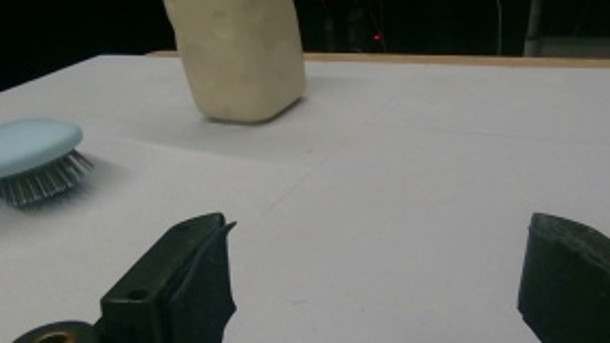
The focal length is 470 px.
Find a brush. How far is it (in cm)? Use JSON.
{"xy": [20, 156], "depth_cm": 27.2}
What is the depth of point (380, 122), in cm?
35.3
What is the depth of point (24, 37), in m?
1.001
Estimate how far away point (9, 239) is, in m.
0.279
